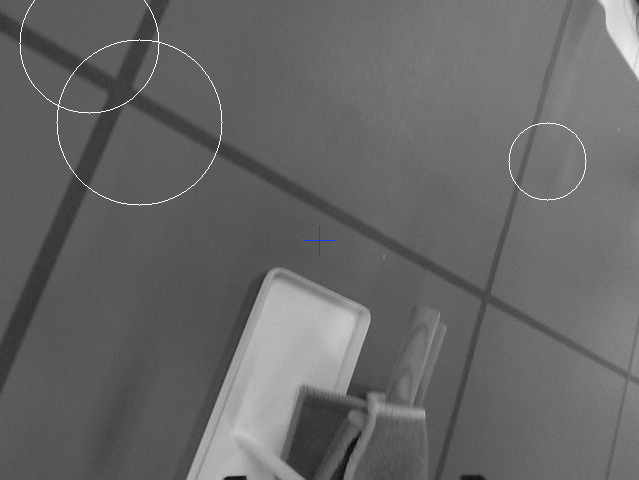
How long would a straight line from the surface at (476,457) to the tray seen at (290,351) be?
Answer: About 11.2 in.
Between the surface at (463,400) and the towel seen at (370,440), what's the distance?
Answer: About 11.4 in.
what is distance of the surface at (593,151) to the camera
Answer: About 24.4 in.
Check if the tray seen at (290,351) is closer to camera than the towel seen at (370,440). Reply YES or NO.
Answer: NO.
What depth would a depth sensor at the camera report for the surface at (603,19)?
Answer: About 24.2 in.
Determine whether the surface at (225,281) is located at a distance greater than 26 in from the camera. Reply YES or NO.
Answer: NO.
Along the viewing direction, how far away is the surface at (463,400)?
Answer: About 19.2 in.
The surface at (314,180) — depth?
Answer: About 14.4 in.
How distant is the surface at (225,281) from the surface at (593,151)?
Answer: About 21.4 in.
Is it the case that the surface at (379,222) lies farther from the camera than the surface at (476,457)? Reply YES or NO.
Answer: NO.
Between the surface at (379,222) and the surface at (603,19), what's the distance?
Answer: About 18.7 in.
